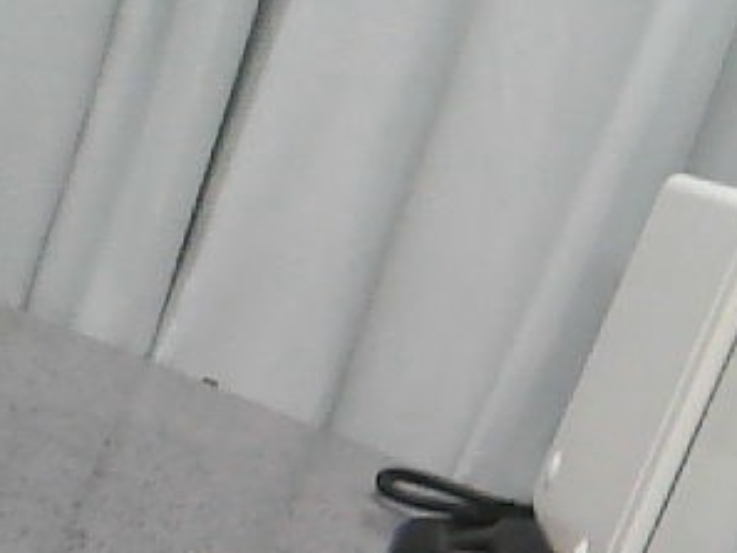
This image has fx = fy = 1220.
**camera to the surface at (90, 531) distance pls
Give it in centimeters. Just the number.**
45.7

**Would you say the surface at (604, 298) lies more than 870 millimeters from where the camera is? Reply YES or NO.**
NO

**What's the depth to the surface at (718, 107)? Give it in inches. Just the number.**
27.1

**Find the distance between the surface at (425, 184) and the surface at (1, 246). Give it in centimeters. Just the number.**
23.3

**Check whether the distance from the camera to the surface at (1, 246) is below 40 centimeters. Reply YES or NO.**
NO

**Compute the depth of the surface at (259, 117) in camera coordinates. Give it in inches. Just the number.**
26.3

